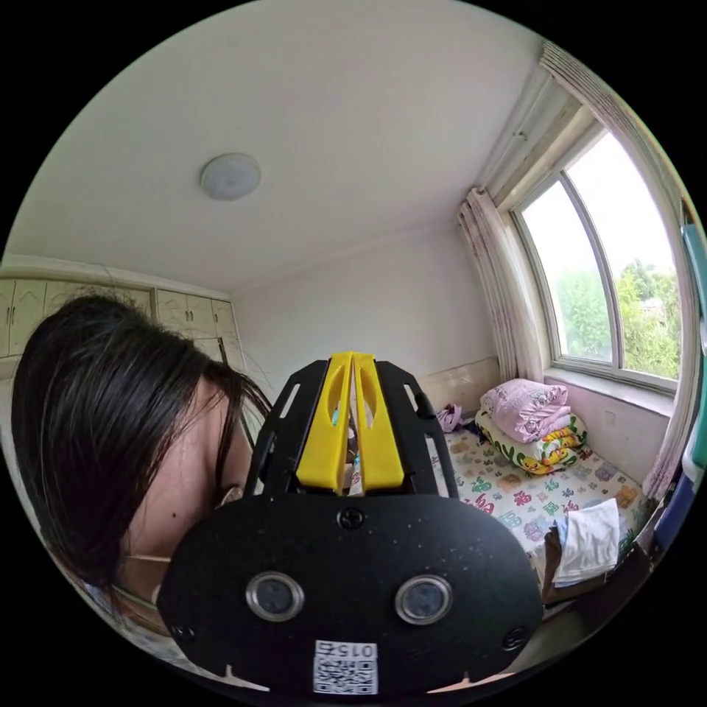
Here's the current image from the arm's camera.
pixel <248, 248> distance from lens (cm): 178.2
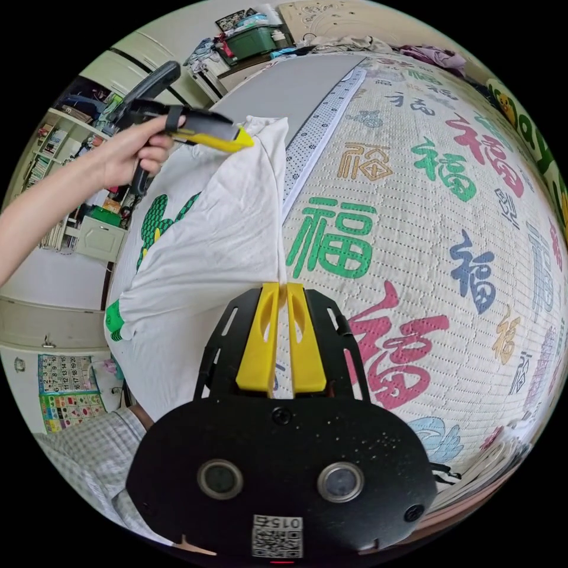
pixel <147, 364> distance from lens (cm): 22.7
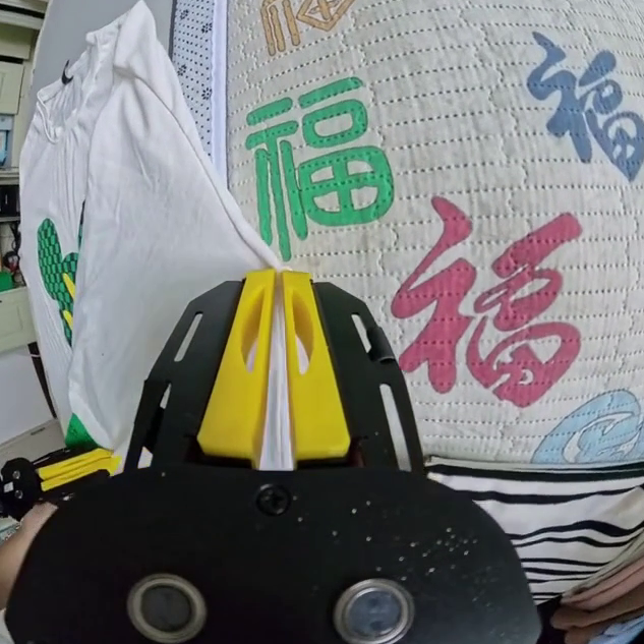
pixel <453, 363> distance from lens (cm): 14.6
